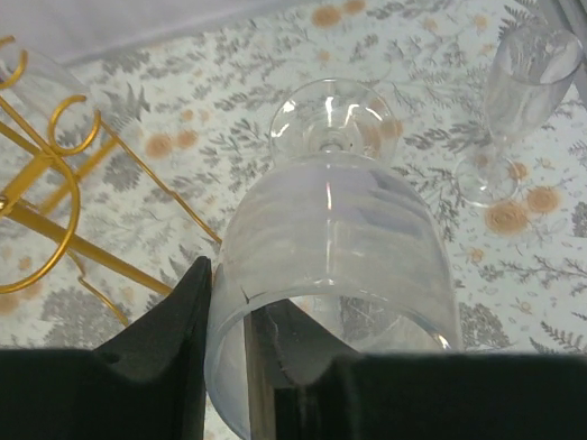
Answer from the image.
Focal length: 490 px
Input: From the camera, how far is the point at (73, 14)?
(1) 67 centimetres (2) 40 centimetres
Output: 1
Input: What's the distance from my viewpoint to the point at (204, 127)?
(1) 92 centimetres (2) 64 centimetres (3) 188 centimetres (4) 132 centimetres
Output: 2
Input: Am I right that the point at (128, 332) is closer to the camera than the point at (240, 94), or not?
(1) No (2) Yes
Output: 2
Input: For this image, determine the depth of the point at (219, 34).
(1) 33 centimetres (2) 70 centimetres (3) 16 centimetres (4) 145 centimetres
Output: 2
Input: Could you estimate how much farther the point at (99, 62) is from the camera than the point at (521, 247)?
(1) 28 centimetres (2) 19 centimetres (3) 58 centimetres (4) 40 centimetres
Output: 2
